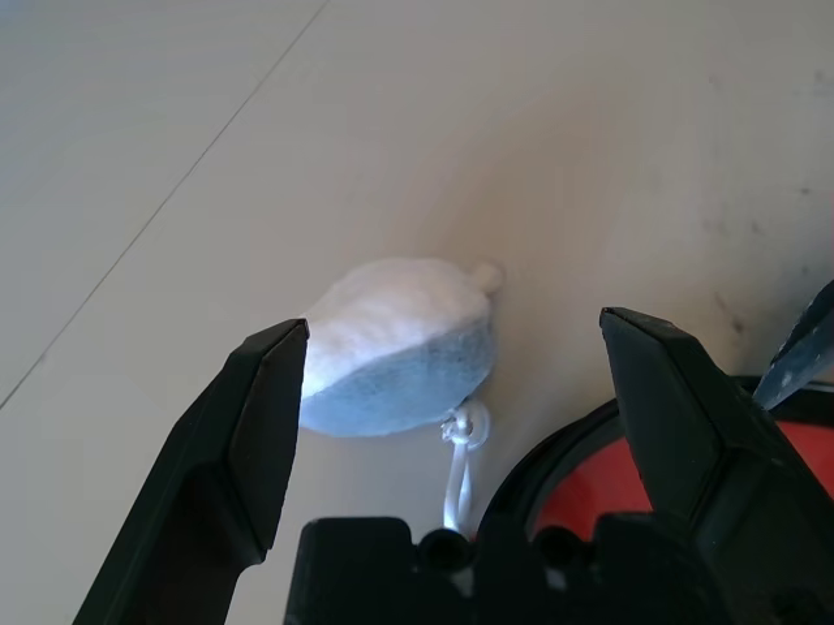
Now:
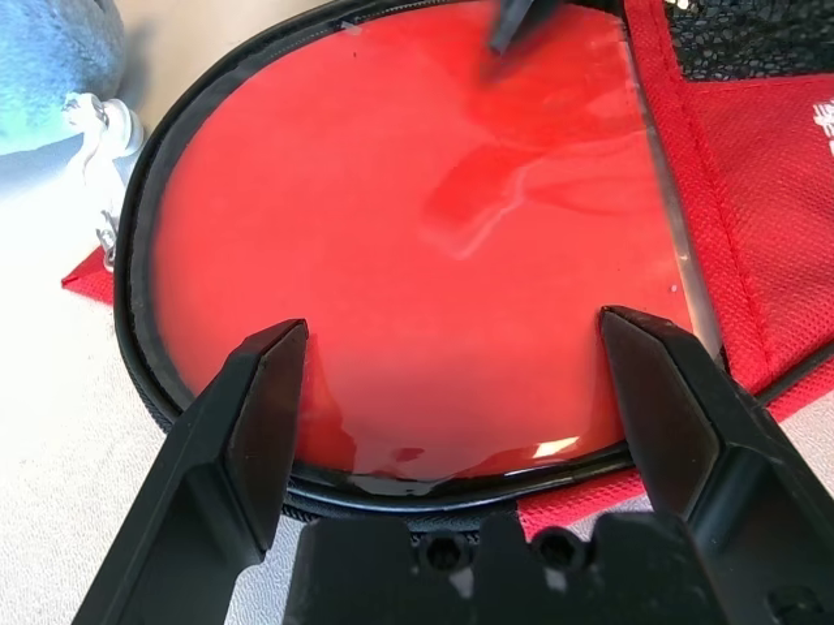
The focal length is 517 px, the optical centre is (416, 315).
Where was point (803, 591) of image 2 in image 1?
on the gripper
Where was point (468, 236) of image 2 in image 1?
out of view
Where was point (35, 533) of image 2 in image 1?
out of view
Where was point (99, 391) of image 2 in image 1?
out of view
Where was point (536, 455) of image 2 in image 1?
out of view
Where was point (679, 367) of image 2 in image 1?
on the gripper
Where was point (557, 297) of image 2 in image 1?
out of view
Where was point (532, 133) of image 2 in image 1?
out of view
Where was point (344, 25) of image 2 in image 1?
hidden
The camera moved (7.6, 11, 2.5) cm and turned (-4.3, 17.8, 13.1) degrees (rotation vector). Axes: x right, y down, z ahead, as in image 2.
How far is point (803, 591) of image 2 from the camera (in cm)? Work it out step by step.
In image 1: it moves with the camera, so can't triangulate
Estimated depth ≈ 6.0 cm
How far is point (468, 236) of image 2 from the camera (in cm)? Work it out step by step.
In image 1: out of view, so can't triangulate
Estimated depth ≈ 13.9 cm
